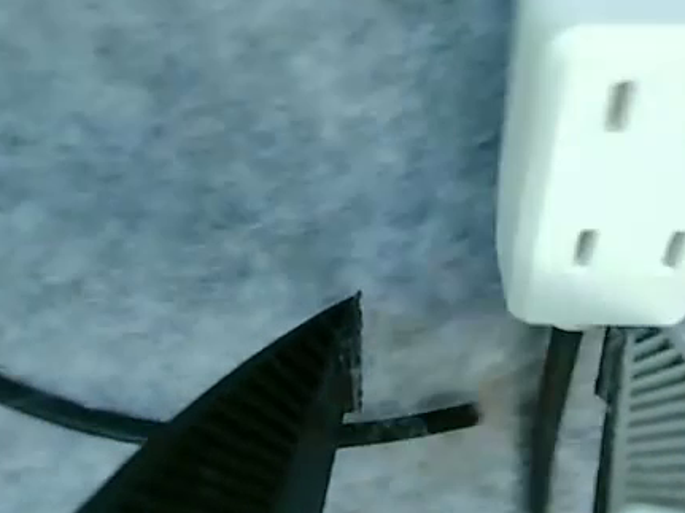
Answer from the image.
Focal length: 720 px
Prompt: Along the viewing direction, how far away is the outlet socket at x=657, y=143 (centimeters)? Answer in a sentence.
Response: The camera is separated from the outlet socket at x=657, y=143 by 8.2 cm.

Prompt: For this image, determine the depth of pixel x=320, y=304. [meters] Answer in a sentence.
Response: Pixel x=320, y=304 appears at a camera distance of 0.123 m.

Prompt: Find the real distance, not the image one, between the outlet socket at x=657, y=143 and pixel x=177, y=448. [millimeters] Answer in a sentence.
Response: The segment joining the outlet socket at x=657, y=143 and pixel x=177, y=448 has a length of 70 mm.

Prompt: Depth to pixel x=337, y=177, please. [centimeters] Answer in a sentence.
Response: The range from the camera to pixel x=337, y=177 is 10.7 cm.

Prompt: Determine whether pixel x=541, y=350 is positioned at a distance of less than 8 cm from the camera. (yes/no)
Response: no

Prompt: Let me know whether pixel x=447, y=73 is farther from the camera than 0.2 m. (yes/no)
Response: no

